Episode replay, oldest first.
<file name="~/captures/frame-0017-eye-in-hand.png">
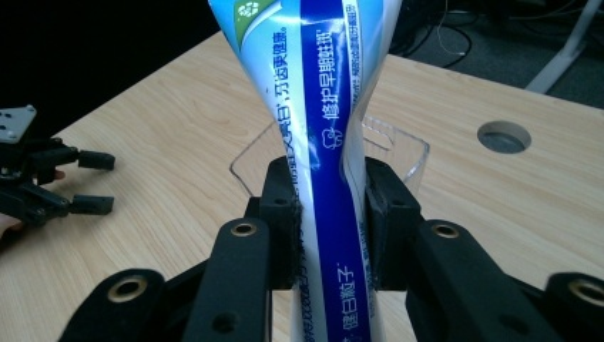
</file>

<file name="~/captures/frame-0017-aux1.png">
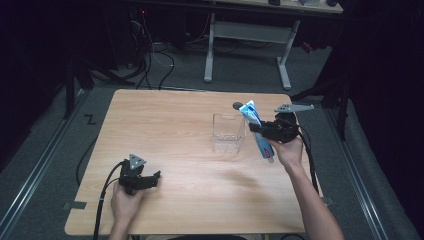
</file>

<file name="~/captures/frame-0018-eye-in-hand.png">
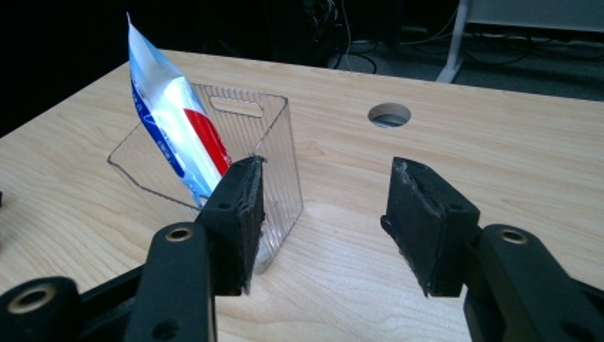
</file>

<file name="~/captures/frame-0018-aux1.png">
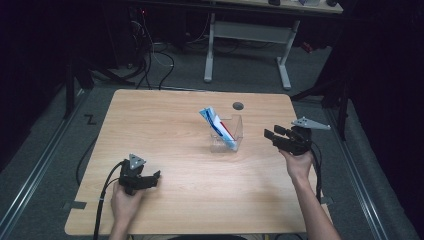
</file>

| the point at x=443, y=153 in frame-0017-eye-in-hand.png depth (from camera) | 13 inches |
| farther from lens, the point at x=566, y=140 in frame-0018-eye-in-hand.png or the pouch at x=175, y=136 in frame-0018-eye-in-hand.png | The point at x=566, y=140 in frame-0018-eye-in-hand.png |
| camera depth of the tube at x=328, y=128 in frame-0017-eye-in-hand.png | 3 inches |
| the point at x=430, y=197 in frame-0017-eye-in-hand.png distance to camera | 12 inches |
